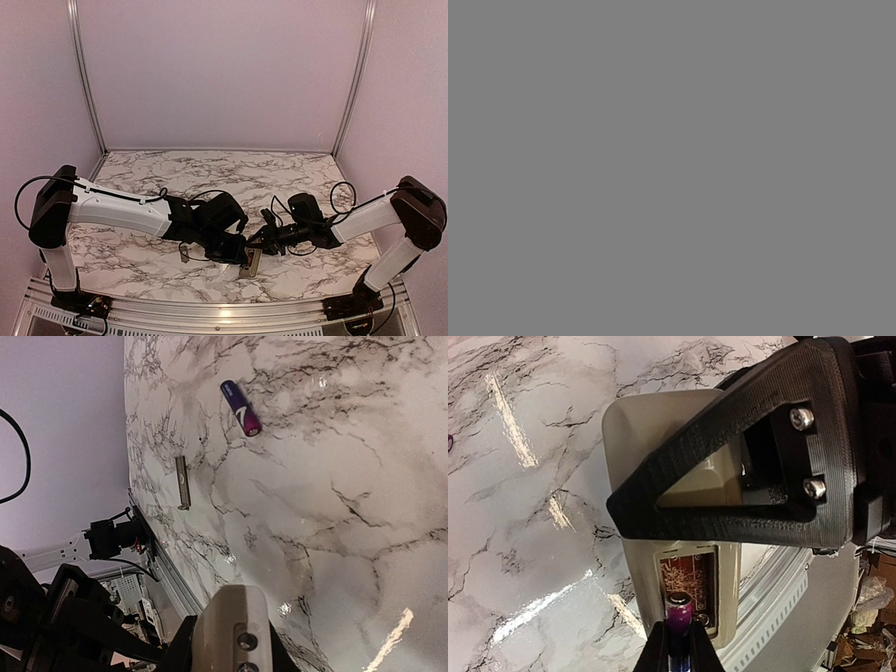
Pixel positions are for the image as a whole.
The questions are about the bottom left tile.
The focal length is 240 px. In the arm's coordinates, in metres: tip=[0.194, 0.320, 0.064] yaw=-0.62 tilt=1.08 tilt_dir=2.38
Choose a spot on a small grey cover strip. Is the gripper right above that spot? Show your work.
Small grey cover strip: pixel (182, 481)
Going straight down, the gripper lands at: (314, 579)
Gap right in the picture ≈ -0.184 m
Gap up in the picture ≈ 0.013 m
Picture right, in the arm's axes = (cos(yaw), sin(yaw)) = (cos(-0.62), sin(-0.62)) = (0.814, -0.581)
Picture up, in the arm's axes = (-sin(yaw), cos(yaw)) = (0.581, 0.814)
Move = gap right · picture right + gap up · picture up = -0.184 · (0.814, -0.581) + 0.013 · (0.581, 0.814) = (-0.142, 0.117) m
Goal = tip + move = (0.194, 0.320) + (-0.142, 0.117) = (0.052, 0.437) m
Length of the move = √((-0.142)² + 0.117²) = 0.184 m
Lined up (within 0.02 m)? 0.184 ≥ 0.02, so no
